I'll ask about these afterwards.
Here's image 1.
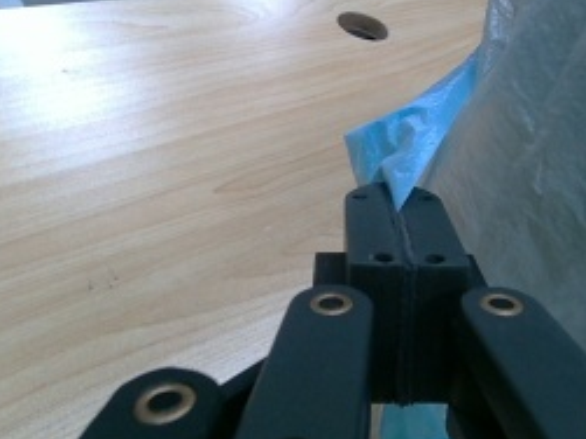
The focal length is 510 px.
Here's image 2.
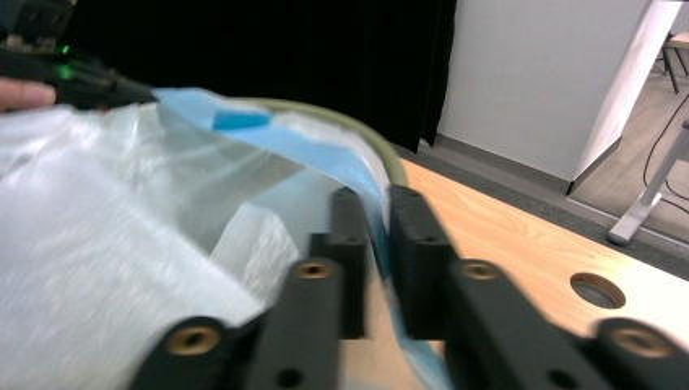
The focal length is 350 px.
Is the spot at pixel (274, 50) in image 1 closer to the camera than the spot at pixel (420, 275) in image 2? no
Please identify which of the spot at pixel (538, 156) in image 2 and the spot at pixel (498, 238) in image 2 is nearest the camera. spot at pixel (498, 238) in image 2
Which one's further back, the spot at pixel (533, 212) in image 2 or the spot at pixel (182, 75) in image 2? spot at pixel (533, 212) in image 2
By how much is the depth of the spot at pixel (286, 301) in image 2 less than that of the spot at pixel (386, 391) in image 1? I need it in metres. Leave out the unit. 0.027
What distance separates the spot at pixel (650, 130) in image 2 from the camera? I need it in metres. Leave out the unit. 2.281
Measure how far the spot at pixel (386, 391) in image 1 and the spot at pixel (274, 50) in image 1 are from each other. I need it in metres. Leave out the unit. 0.361
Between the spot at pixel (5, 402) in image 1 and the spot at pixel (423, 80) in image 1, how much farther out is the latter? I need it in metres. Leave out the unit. 0.221
